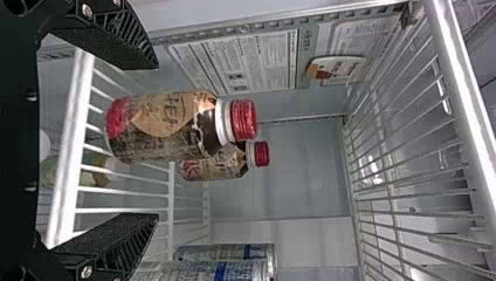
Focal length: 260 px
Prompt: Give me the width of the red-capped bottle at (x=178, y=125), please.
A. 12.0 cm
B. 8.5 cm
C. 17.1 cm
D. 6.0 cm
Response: D

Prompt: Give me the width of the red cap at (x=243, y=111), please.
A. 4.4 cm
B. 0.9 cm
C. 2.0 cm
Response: C

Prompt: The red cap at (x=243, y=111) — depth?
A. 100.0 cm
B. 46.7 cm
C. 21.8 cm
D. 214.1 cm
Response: C

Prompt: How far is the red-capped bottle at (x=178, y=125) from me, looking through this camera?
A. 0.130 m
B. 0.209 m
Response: B

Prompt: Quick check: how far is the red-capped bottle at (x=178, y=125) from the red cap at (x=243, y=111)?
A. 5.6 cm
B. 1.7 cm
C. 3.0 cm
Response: A

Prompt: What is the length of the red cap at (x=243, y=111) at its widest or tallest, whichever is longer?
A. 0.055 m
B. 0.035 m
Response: B

